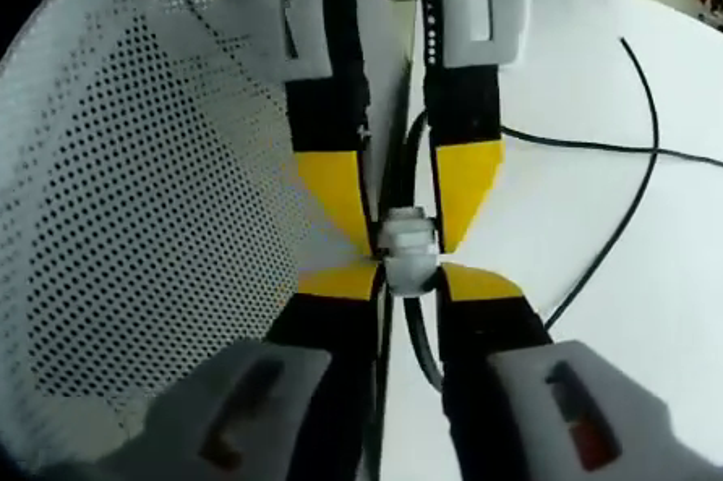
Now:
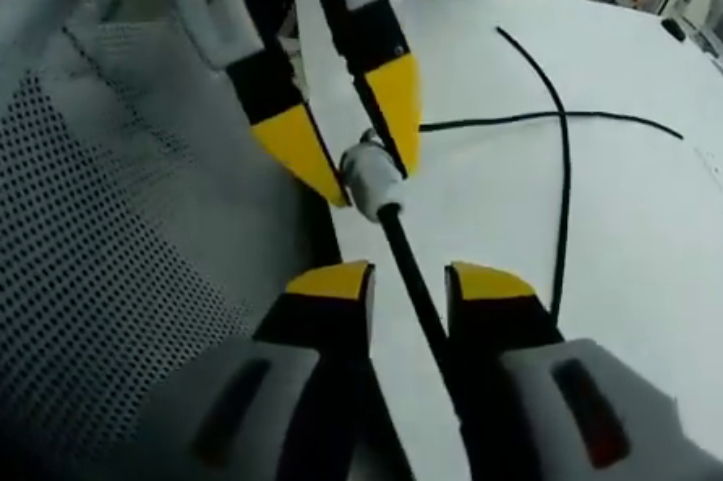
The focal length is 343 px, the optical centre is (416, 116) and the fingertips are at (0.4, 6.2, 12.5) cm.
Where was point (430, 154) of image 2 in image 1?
[519, 160]
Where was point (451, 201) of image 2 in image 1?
[521, 209]
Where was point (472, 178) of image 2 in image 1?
[549, 192]
